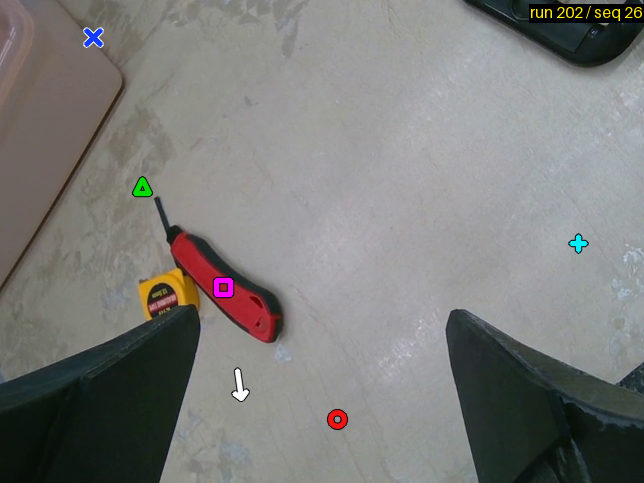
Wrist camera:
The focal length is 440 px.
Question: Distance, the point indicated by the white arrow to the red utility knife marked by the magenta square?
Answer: 10.6 cm.

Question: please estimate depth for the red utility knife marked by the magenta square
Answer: 39.4 cm.

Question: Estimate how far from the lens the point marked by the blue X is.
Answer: 50.8 cm.

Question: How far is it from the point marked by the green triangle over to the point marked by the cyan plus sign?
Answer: 41.2 cm.

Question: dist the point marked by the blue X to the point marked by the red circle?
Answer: 49.3 cm.

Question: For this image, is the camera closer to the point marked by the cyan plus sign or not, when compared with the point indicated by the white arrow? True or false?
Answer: True.

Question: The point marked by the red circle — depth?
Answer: 36.5 cm.

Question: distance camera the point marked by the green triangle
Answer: 46.8 cm.

